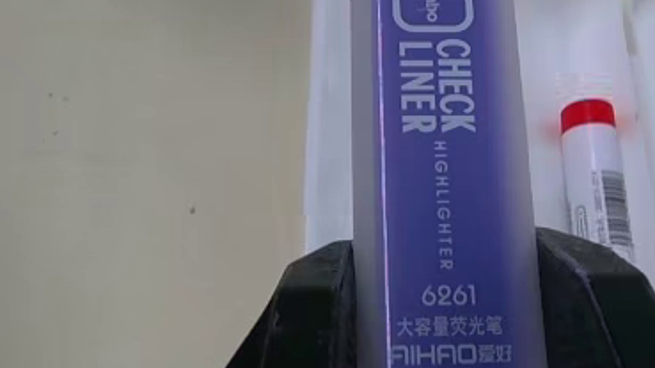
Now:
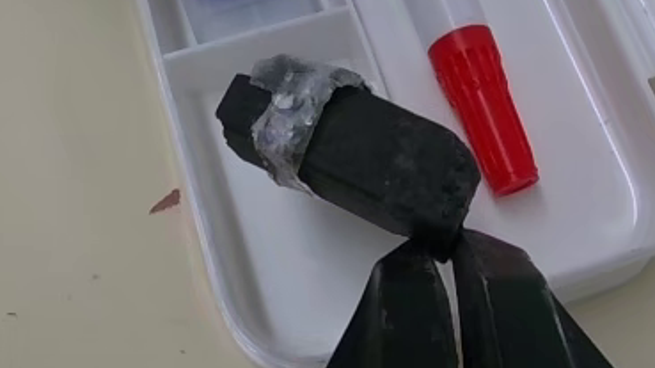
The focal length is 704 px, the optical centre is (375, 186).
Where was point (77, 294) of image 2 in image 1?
out of view
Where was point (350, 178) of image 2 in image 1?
out of view
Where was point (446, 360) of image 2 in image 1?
on the gripper
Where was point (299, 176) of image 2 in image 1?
out of view
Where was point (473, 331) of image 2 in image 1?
on the gripper
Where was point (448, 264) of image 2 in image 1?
on the gripper
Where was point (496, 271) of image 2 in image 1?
on the gripper
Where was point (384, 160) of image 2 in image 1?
out of view
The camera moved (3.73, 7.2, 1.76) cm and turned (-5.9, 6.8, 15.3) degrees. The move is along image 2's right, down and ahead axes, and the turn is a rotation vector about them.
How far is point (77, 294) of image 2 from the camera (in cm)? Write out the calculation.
In image 1: out of view, so can't triangulate
Estimated depth: about 13.1 cm
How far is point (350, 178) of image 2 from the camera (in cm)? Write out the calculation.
In image 1: out of view, so can't triangulate
Estimated depth: about 9.4 cm
